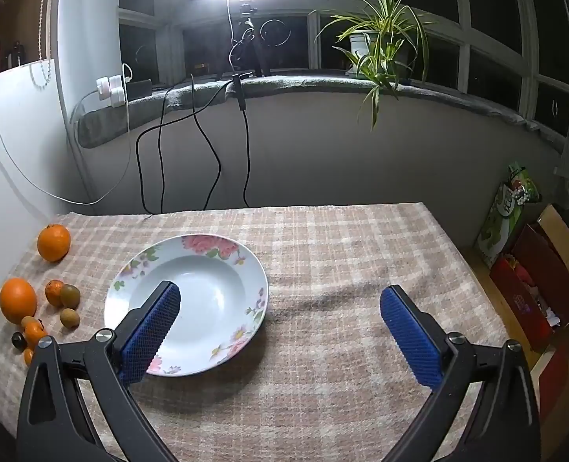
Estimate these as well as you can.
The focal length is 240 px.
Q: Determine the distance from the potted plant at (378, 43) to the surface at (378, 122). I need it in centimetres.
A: Around 17 cm.
